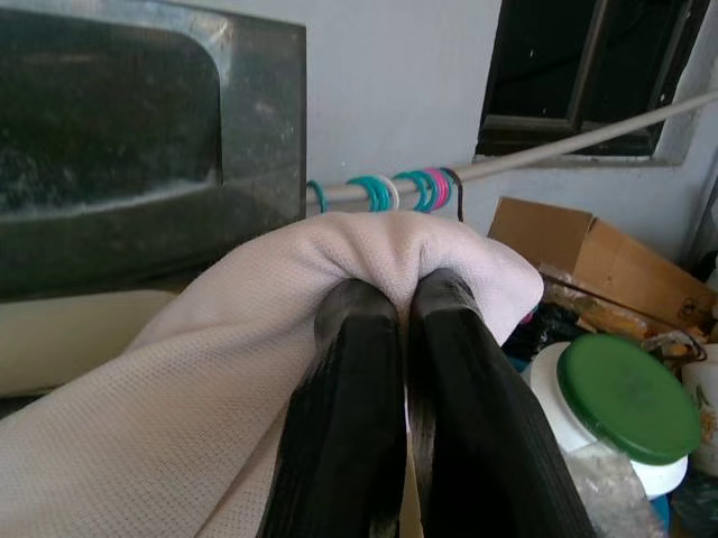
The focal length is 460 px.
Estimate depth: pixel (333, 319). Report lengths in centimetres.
7.9 centimetres
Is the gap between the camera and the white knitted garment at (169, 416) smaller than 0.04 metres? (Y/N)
N
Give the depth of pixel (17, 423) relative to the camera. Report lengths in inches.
3.4 inches
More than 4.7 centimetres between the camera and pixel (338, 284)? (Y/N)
Y
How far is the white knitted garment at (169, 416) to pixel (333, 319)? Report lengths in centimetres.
3.6 centimetres
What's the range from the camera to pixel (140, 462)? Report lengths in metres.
0.080 metres
